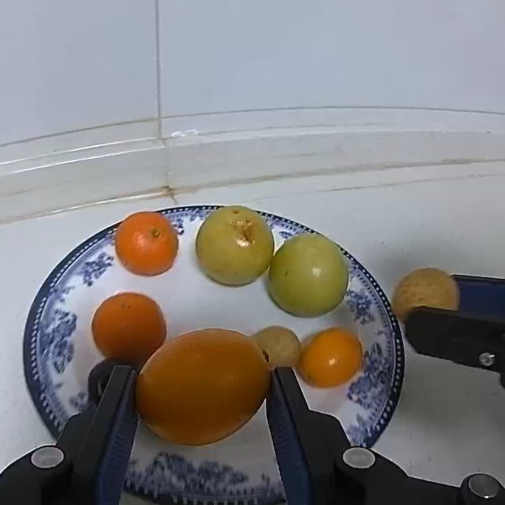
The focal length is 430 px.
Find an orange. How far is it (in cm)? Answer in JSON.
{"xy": [202, 386], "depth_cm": 10.2}
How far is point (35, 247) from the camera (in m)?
0.30
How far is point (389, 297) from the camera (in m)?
0.26
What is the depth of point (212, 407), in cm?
10.2
